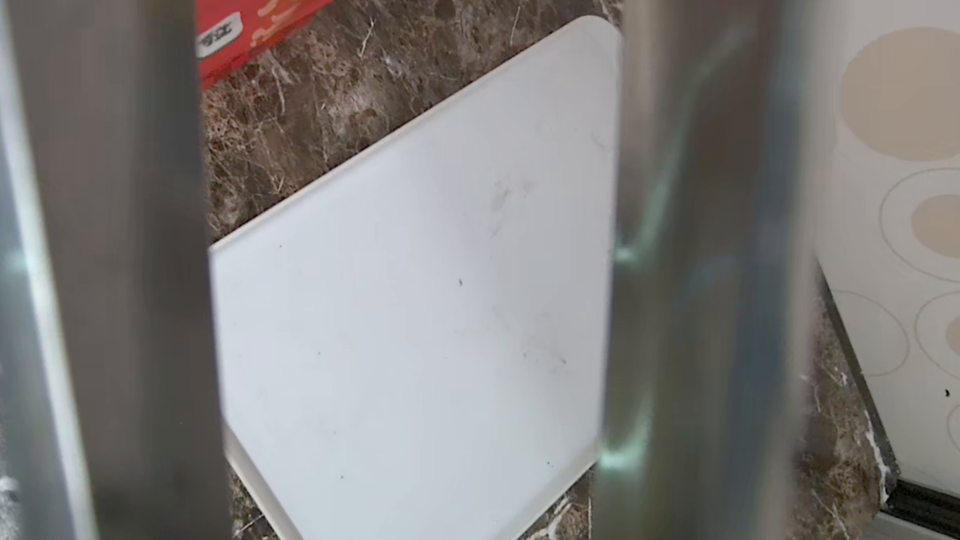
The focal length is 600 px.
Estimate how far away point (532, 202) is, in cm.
42.6
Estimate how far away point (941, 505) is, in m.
0.631
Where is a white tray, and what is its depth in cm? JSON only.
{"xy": [413, 292], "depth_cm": 39.1}
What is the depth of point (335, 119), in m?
0.370
